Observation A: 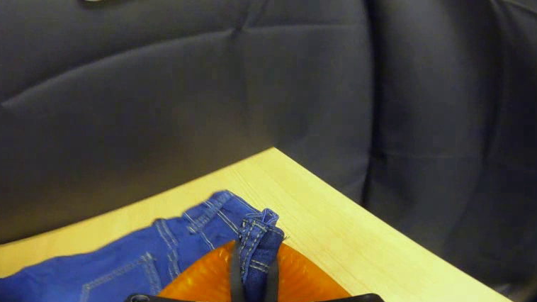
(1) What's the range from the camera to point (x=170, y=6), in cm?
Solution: roughly 17.2 centimeters
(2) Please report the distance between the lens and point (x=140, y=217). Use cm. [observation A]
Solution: roughly 26.6 centimeters
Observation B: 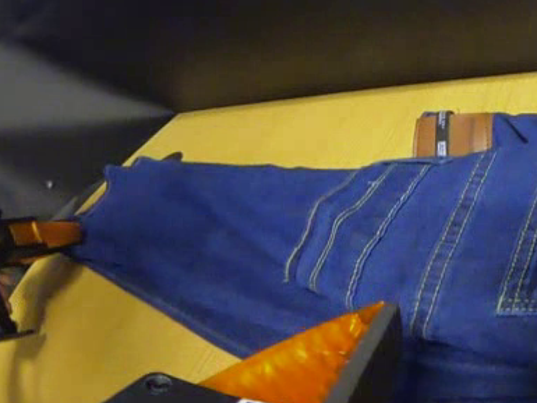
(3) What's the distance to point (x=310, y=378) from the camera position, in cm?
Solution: roughly 11.6 centimeters
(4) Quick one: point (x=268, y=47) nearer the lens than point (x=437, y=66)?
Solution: nope
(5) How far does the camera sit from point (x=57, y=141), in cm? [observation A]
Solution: roughly 17.4 centimeters
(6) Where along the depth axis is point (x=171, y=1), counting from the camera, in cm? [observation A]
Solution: roughly 16.9 centimeters
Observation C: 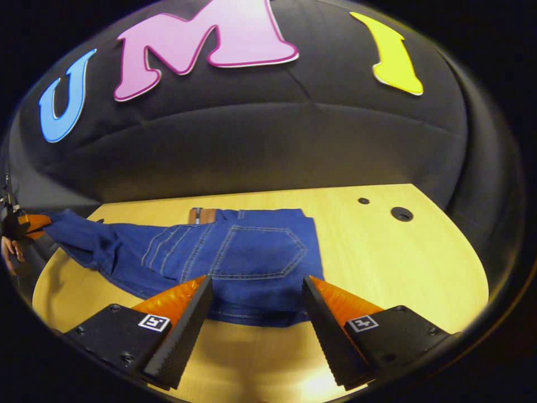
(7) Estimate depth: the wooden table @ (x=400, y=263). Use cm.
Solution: roughly 21.9 centimeters
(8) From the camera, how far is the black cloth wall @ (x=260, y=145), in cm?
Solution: roughly 35.2 centimeters
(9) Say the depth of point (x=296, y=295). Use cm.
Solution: roughly 18.8 centimeters
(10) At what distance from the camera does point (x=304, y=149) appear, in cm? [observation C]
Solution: roughly 35.9 centimeters
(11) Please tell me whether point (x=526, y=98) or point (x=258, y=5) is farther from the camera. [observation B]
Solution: point (x=258, y=5)
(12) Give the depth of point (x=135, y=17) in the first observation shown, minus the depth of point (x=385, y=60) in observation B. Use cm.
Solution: -24.5 centimeters
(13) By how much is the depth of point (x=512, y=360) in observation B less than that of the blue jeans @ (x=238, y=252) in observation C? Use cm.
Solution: 8.6 centimeters
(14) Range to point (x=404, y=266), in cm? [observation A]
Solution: roughly 18.0 centimeters
